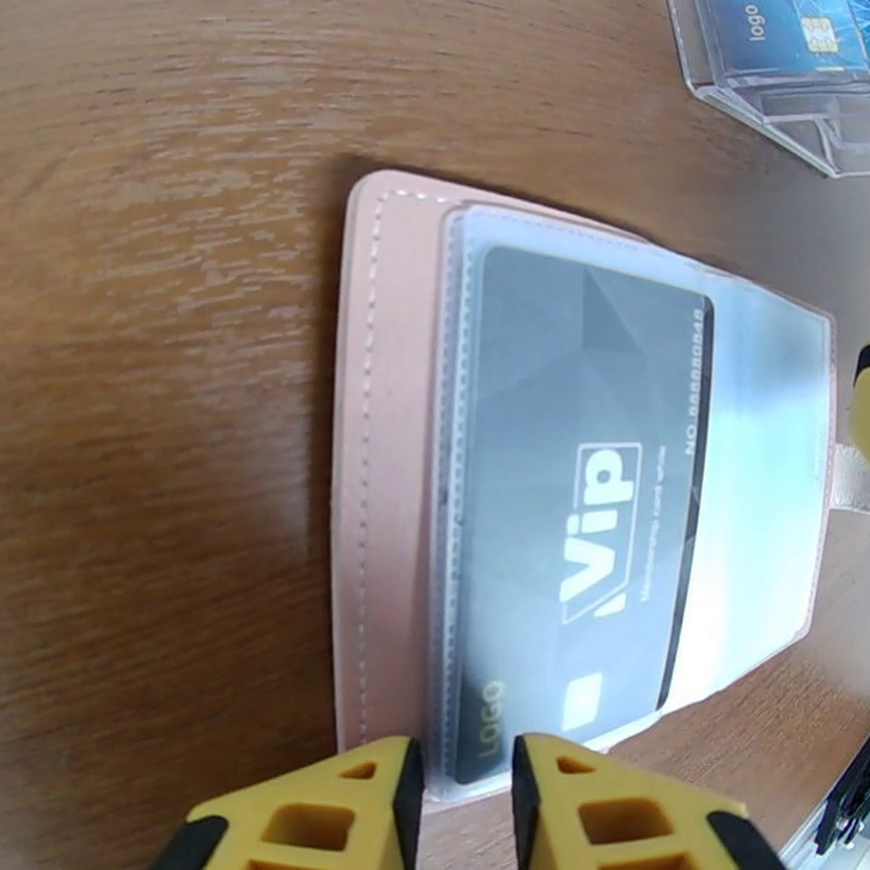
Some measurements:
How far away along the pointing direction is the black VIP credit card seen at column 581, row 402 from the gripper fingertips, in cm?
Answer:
About 3.0cm.
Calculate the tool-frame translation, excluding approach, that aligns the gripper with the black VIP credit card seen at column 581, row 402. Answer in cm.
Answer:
Right: 1.5cm; up: 4.7cm.
